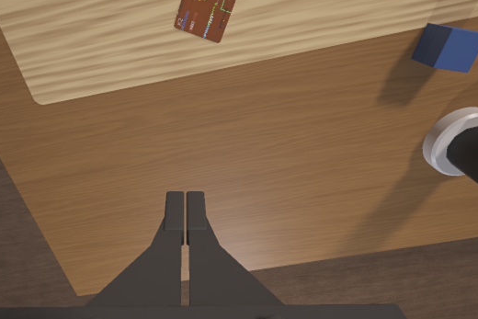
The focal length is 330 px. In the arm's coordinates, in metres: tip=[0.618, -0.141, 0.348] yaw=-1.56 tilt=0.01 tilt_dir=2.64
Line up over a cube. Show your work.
Cube: pixel (449, 47)
Going straight down, the gripper lands at: (186, 45)
Error right in the picture ≈ 0.264 m
Error up in the picture ≈ 0.007 m
Picture right, in the arm's axes = (cos(yaw), sin(yaw)) = (cos(-1.56), sin(-1.56)) = (0.011, -1.000)
Picture up, in the arm's axes = (-sin(yaw), cos(yaw)) = (1.000, 0.011)
Move = error right * picture right + error up * picture up = 0.264 * (0.011, -1.000) + 0.007 * (1.000, 0.011) = (0.010, -0.264) m
New position = tip + move = (0.618, -0.141) + (0.010, -0.264) = (0.628, -0.405) m
Distance to move = sqrt(0.010^2 + (-0.264)^2) = 0.264 m
Lined up before the move (within 0.02 m)? 0.264 >= 0.02, so no
